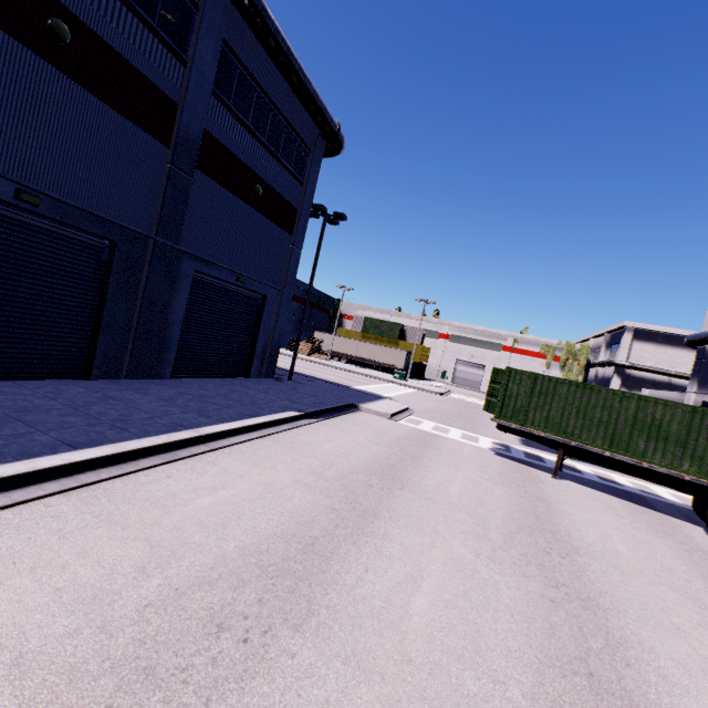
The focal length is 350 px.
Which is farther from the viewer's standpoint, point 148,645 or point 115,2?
point 115,2

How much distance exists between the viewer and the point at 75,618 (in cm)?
339

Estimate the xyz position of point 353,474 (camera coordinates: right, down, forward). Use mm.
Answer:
(-14, 2991, 8820)

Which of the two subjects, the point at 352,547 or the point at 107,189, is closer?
the point at 352,547

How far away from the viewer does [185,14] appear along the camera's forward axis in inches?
454

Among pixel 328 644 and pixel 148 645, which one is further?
pixel 328 644

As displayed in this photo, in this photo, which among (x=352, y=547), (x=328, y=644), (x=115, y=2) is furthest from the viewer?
(x=115, y=2)

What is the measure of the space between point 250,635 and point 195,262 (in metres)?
13.1

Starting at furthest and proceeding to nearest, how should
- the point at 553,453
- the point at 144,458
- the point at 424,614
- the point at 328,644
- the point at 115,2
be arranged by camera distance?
1. the point at 553,453
2. the point at 115,2
3. the point at 144,458
4. the point at 424,614
5. the point at 328,644

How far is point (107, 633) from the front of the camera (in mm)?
3316

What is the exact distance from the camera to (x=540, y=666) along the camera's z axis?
4086 millimetres

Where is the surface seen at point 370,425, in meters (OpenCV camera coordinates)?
(0.67, 2.99, 14.83)

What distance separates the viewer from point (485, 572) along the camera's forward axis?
5.77m

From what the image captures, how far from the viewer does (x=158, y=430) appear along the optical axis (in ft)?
26.3

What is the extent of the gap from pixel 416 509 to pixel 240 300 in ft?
43.3

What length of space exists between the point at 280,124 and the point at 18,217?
11.9 m

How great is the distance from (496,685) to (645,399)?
1149 centimetres

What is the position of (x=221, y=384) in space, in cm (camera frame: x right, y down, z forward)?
(-560, 129, 1500)

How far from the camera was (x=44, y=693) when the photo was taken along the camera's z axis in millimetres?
2729

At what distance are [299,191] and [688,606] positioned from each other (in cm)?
2040

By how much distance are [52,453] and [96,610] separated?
11.7ft

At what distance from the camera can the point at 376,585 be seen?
4.84m

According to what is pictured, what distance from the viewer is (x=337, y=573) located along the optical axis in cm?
491
